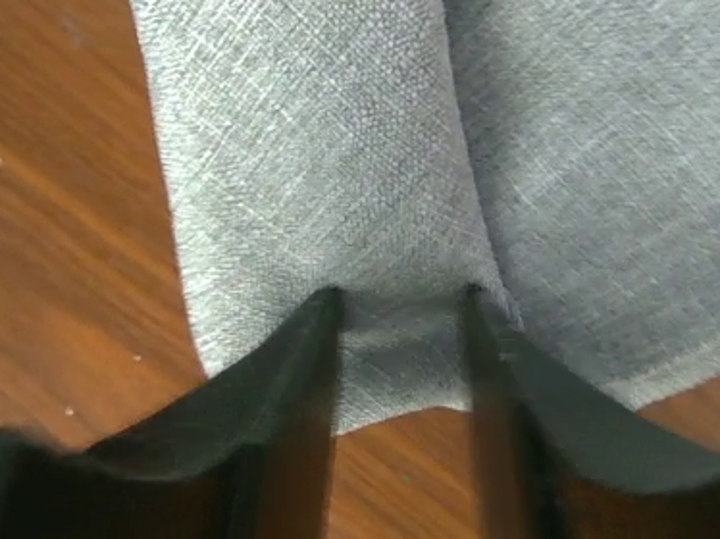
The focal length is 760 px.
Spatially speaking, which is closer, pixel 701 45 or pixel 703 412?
pixel 701 45

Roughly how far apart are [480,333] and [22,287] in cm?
16.0

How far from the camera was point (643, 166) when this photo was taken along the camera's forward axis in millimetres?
129

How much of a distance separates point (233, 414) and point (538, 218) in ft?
0.256

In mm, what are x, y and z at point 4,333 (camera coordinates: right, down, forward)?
(-111, 20, 245)

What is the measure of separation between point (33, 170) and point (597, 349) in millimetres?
147

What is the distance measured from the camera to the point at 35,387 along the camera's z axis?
9.96 inches

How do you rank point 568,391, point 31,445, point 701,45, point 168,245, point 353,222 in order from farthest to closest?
point 168,245 > point 353,222 > point 701,45 > point 568,391 > point 31,445

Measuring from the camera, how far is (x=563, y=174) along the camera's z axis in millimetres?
136

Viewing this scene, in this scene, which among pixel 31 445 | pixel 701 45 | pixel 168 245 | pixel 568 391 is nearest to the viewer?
pixel 31 445

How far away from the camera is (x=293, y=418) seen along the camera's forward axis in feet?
0.290

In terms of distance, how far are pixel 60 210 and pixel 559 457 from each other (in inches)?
6.62

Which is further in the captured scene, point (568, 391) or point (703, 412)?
point (703, 412)

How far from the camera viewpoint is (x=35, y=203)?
0.676 feet

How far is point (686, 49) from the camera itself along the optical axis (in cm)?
11.6

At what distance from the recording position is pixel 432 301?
0.147 metres

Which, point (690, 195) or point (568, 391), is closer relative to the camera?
point (568, 391)

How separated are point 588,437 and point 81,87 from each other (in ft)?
0.480

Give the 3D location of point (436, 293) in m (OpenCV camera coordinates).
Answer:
(0.015, 0.004, 0.145)

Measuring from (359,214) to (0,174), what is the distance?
0.120m

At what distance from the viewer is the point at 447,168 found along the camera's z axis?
0.130 meters

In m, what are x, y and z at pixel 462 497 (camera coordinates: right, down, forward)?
(0.026, 0.057, 0.192)

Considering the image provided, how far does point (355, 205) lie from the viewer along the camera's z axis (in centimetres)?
13.4
